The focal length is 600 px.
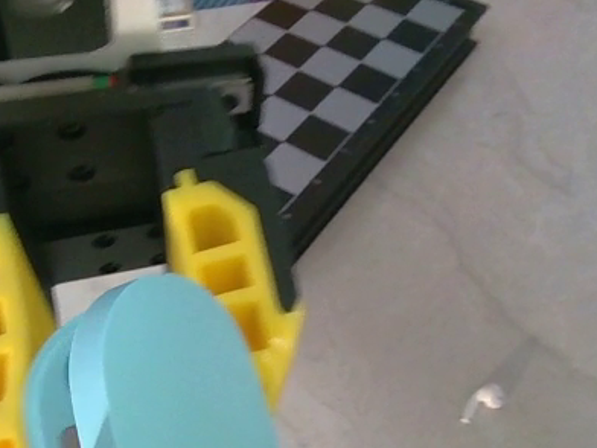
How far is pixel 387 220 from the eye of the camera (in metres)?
0.489

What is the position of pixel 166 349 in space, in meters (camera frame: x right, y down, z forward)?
(-0.022, 0.021, 0.098)

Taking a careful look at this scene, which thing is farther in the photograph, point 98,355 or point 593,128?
point 593,128

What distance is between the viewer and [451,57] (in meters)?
0.567

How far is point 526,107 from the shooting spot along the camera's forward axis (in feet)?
1.880

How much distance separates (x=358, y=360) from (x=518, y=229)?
177 millimetres

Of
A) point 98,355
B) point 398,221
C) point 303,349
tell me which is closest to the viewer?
point 98,355

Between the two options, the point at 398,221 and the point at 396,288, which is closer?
the point at 396,288

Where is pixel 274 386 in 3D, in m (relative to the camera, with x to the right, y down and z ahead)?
(-0.005, 0.036, 0.130)

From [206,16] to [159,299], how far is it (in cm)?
60.5

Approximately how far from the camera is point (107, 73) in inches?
5.83

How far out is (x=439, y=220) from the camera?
1.606 ft

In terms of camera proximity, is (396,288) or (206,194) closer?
(206,194)

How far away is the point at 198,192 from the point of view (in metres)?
0.136

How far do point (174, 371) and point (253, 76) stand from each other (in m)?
0.085

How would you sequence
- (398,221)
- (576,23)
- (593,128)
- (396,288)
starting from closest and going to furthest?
(396,288) < (398,221) < (593,128) < (576,23)

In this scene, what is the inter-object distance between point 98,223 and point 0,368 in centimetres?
5.7

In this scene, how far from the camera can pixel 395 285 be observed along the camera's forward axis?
450mm

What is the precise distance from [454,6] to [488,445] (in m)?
0.412

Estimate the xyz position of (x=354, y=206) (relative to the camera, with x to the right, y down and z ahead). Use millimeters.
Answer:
(45, -14, 497)

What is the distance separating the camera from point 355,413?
0.388 m

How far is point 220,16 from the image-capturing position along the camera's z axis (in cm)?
65.5

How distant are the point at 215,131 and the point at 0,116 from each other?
0.048 m
